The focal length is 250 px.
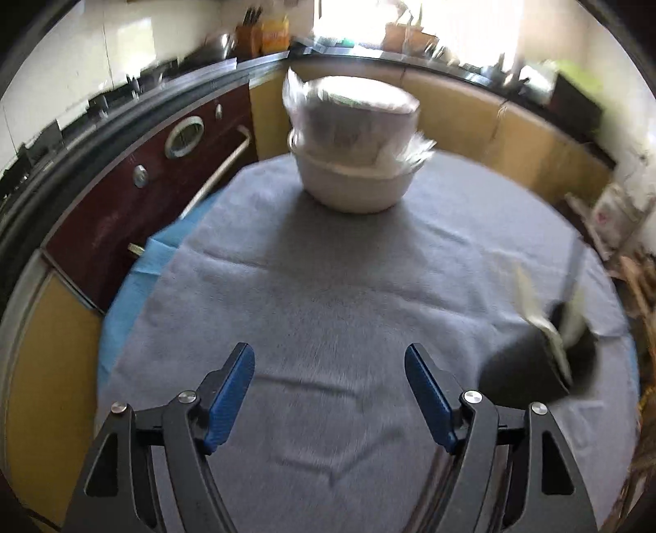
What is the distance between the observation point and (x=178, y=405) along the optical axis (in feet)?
0.211

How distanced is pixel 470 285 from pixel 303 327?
0.193m

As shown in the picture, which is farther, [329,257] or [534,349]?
[329,257]

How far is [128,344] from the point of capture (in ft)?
0.655

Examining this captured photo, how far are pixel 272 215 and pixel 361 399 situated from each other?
0.241m

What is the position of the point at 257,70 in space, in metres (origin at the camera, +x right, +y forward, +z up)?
(-0.189, 0.482, 0.569)

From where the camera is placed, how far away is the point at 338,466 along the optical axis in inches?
6.19

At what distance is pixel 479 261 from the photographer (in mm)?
281

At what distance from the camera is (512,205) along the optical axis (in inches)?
14.54

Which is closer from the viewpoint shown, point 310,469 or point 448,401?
point 448,401

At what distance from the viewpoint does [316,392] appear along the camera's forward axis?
0.633 ft

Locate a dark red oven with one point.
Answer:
[139,193]

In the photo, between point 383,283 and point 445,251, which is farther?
point 445,251

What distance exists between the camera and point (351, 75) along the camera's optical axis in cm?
68.4

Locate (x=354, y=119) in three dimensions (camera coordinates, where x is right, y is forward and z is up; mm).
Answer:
(26, 212, 160)

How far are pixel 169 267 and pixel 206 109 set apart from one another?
0.321 m

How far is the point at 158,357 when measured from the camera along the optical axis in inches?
7.80

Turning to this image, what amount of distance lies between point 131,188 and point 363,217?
319 mm
